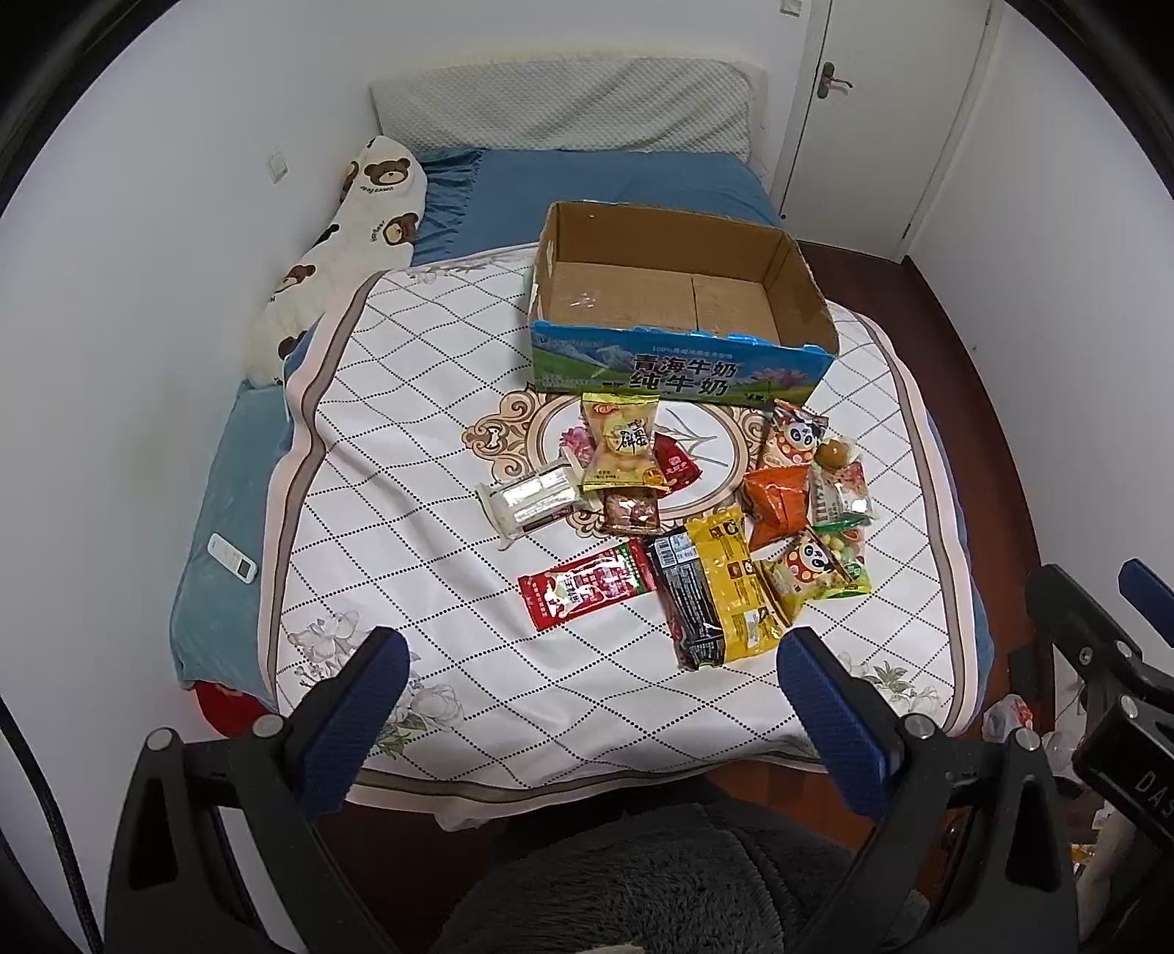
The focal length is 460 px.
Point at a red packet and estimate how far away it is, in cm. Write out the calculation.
Position in the image: (584, 591)
Edges: (525, 606), (647, 563)
Span in pixels = sqrt((647 - 525)^2 + (606 - 563)^2) = 129 px
Physical span: about 12.2 cm
Distance = focal length * physical span / span in pixels = 460 * 12.2 / 129 = 43.5 cm
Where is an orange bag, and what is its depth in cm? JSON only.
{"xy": [778, 503], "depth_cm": 42.6}
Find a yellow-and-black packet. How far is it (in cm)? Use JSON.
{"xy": [727, 580], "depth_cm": 40.7}
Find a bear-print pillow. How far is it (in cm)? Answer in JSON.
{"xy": [353, 228], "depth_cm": 102.6}
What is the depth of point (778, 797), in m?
0.916
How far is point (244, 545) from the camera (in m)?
0.687
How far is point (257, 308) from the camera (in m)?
0.852
